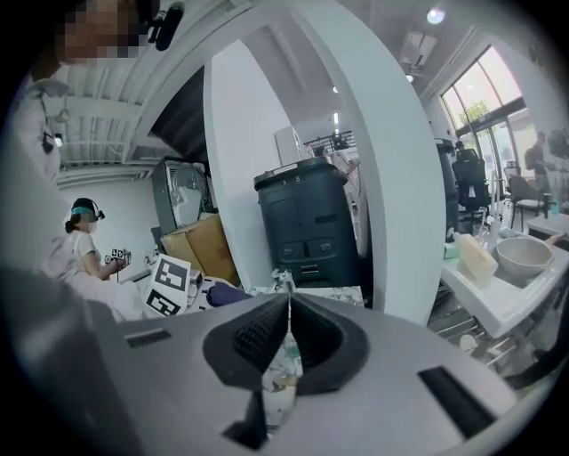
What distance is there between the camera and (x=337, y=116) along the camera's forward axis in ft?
12.803

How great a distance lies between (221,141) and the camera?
0.750m

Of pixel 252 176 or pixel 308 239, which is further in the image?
pixel 252 176

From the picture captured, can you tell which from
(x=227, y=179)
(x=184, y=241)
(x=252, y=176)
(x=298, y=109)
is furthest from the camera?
(x=298, y=109)

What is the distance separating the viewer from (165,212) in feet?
3.834

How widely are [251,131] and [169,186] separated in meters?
1.015

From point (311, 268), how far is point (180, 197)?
1492mm

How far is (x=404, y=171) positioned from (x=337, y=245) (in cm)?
50.6

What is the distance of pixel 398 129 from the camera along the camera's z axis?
0.262 m

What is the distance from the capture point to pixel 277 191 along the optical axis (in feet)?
2.447

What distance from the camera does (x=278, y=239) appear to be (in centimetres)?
80.5

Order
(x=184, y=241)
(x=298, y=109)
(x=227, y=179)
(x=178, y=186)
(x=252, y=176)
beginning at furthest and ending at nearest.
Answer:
(x=298, y=109) > (x=178, y=186) > (x=252, y=176) > (x=227, y=179) > (x=184, y=241)

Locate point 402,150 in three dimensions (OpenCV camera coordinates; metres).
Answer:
(0.315, -0.212, 0.275)

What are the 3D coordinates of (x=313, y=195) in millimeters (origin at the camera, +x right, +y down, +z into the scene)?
(130, -170, 696)

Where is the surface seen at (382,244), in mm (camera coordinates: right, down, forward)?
(313, 57, 393)

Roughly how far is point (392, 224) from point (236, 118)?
1302mm

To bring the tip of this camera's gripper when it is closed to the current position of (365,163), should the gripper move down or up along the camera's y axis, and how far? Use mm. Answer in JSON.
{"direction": "up", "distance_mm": 287}

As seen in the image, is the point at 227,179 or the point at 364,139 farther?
the point at 227,179

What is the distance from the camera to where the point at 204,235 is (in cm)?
72.2

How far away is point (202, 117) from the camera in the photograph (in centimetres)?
124.3

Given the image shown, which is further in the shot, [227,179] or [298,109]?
[298,109]

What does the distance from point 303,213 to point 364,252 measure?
0.652 meters

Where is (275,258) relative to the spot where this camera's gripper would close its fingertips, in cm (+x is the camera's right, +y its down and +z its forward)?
(-8.2, 15.0, 74.4)

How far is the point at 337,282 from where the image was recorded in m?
0.743

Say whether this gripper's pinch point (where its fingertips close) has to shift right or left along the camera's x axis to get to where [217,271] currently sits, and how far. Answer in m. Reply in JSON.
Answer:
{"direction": "left", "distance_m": 0.450}

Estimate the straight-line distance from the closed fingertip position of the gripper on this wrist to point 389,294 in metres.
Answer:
0.475

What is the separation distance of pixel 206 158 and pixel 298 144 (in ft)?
4.822
